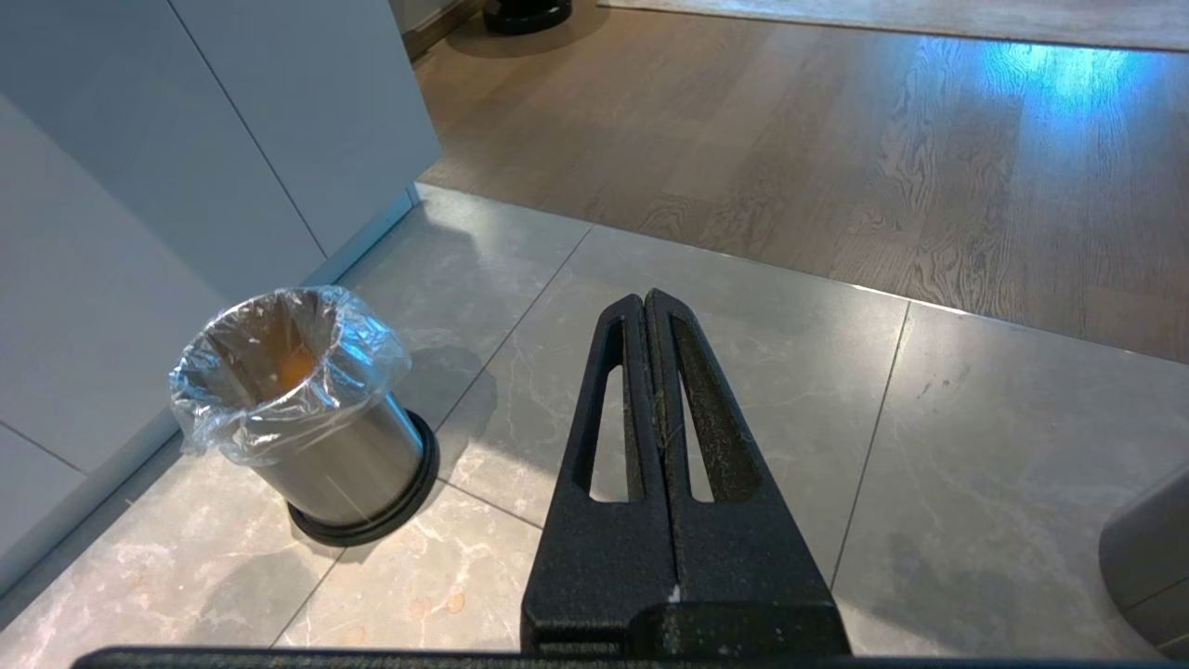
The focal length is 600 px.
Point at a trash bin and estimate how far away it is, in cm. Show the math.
Location: (353, 479)
Edges: (204, 327), (432, 484)
Size in the image = sqrt((432 - 204)^2 + (484 - 327)^2) = 277 px
True size ≈ 35.0 cm
Depth = focal length * true size / size in the image = 600 * 35.0 / 277 = 75.8 cm
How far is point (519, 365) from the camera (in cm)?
97.9
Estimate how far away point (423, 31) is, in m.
1.76
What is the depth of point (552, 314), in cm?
104.0
